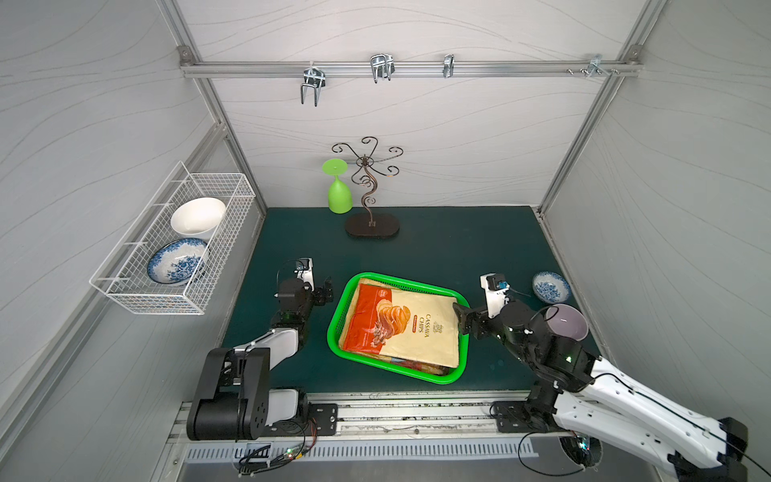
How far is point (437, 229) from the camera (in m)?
1.192
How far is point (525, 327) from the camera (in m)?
0.522
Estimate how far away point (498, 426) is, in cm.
74.4
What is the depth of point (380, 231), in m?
1.151
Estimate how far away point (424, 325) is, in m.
0.802
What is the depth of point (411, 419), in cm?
76.5
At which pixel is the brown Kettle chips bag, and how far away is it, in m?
(425, 368), 0.786 m
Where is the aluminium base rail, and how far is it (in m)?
(418, 425), 0.742 m
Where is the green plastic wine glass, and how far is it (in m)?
(339, 204), 0.987 m
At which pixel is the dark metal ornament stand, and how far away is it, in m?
(359, 225), 1.171 m
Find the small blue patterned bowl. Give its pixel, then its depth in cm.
(552, 287), 99.3 cm
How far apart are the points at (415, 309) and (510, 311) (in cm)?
32.4
